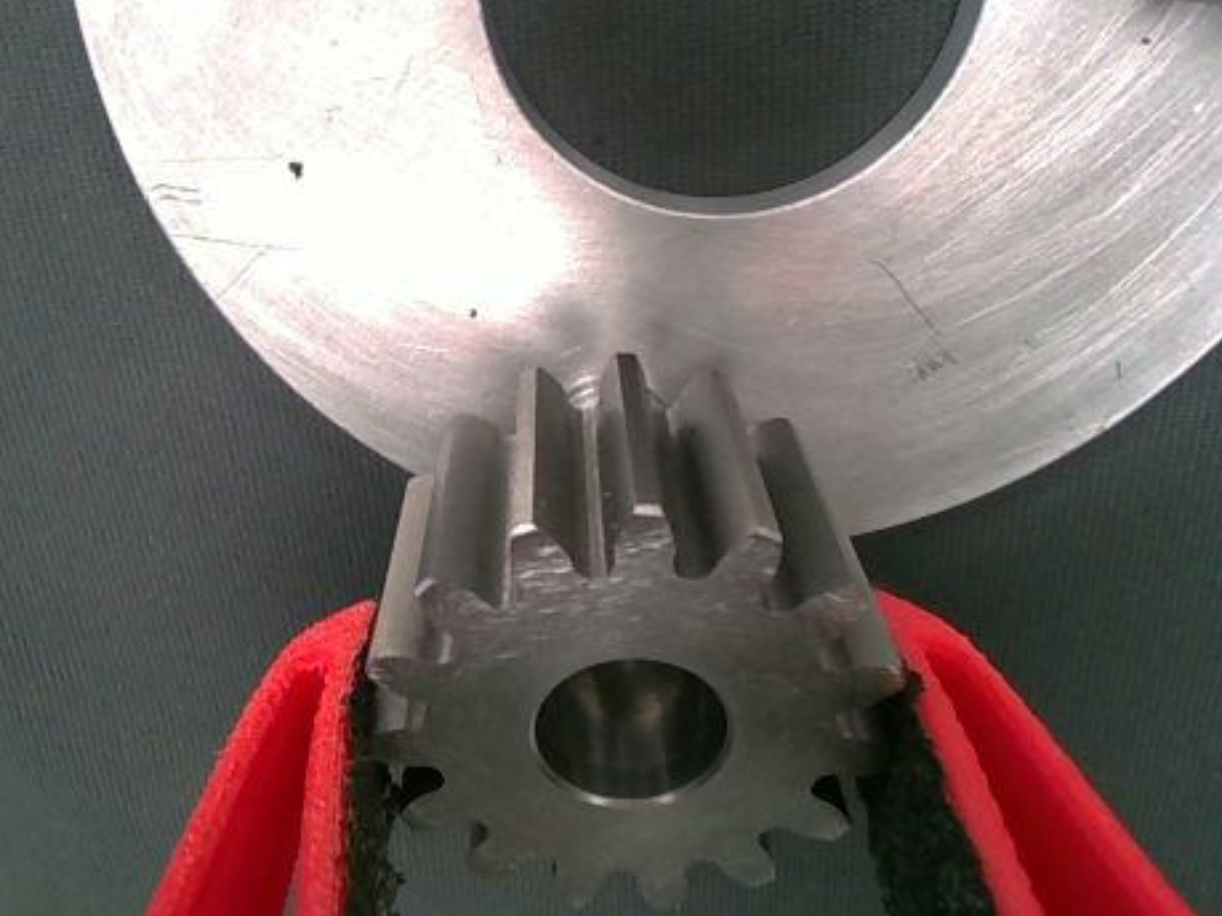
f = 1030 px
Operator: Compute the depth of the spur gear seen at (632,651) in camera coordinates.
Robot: Roughly 7.7 centimetres
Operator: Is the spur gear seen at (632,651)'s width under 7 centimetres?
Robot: Yes
